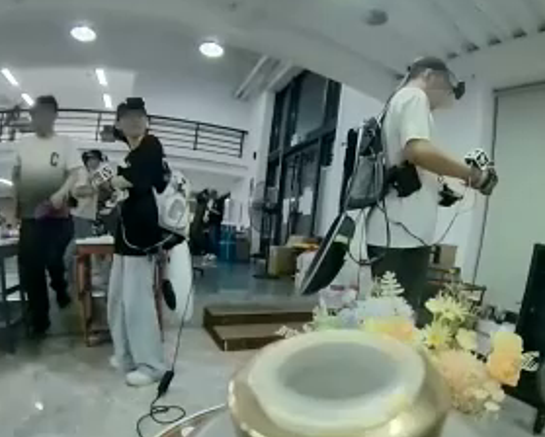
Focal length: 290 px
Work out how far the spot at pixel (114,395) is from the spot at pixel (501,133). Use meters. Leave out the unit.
3.460

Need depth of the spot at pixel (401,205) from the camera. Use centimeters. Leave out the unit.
116.3

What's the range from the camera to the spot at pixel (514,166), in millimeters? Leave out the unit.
2146

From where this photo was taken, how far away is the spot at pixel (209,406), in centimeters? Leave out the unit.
118.7

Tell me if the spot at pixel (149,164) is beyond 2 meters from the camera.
No.

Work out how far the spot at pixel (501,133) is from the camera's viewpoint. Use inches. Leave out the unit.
91.0

